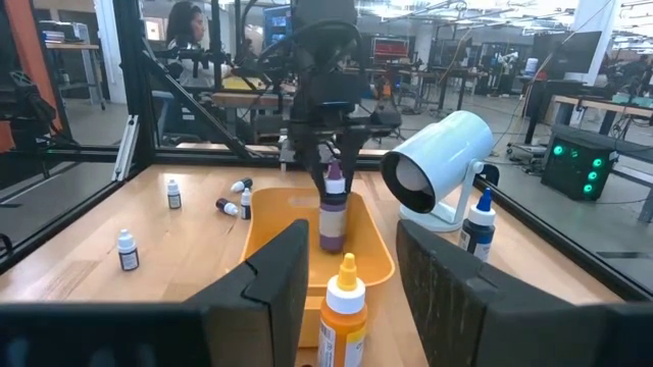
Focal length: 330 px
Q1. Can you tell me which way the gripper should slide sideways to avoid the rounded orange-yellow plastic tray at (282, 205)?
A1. Right.

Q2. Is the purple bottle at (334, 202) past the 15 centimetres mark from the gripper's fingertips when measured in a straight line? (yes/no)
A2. Yes.

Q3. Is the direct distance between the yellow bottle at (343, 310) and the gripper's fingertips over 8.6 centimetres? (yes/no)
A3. Yes.

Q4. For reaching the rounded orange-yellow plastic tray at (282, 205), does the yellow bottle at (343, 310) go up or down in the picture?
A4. Up.

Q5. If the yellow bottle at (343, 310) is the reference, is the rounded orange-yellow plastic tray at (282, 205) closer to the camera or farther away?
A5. Farther.

